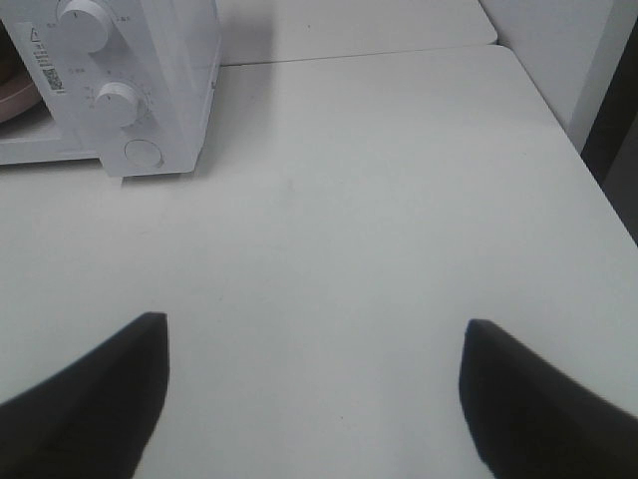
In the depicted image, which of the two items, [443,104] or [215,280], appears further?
[443,104]

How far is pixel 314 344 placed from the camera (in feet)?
1.256

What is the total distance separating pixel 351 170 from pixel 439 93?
0.164 m

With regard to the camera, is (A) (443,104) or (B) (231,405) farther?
(A) (443,104)

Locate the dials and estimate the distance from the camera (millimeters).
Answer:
(118,100), 442 millimeters

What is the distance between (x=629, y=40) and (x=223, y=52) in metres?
0.484

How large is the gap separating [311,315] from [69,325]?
202 mm

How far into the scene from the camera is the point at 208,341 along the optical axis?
39.3 centimetres

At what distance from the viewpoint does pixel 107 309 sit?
423 mm

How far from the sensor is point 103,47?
408 millimetres

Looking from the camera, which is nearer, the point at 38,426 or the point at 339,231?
the point at 38,426

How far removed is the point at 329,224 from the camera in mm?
463

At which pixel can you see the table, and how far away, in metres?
[380,200], 0.477 metres

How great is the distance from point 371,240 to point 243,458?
204mm

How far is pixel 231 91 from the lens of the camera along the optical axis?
0.630 metres

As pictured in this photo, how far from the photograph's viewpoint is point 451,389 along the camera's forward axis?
1.139 feet

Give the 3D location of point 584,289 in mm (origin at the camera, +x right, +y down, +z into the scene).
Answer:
(207, 54, 393)

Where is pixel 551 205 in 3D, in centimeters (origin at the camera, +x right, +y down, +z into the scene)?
(21.1, -1.5, 45.5)

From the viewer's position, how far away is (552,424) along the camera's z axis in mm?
95
